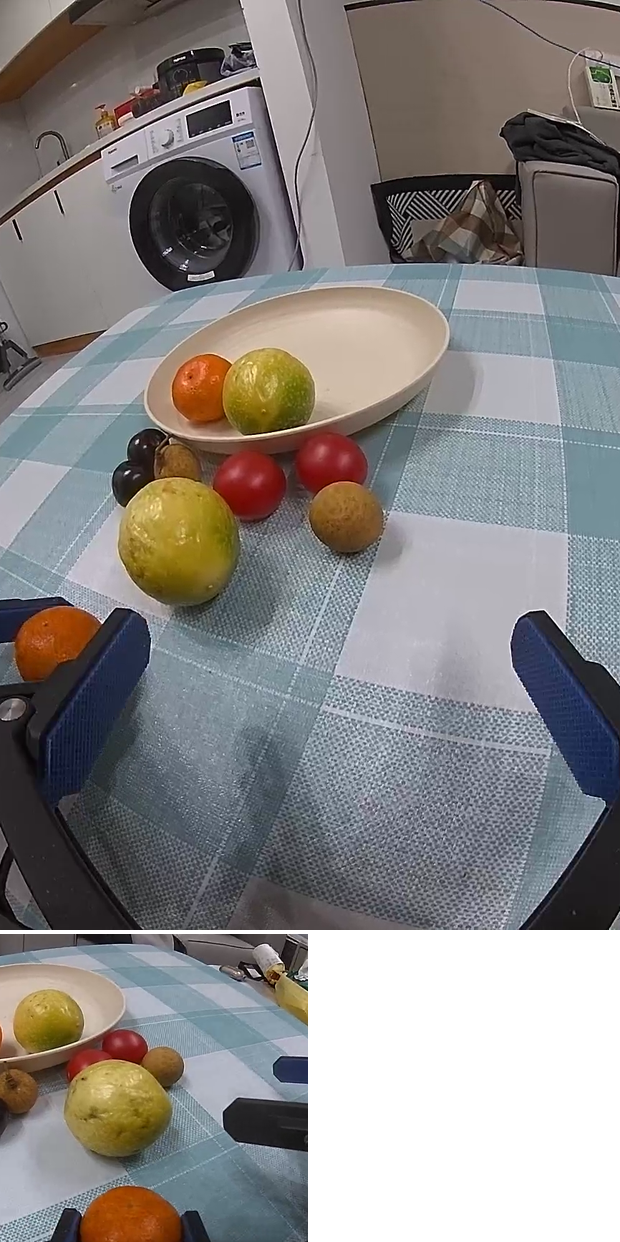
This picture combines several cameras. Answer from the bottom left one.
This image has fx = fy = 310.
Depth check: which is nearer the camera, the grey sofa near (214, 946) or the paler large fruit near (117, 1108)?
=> The paler large fruit.
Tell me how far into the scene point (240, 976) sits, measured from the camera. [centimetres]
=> 99.1 centimetres.
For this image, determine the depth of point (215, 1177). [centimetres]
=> 20.7 centimetres.
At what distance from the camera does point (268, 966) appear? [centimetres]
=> 95.5 centimetres.
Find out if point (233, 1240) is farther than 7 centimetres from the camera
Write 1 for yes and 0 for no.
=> 1
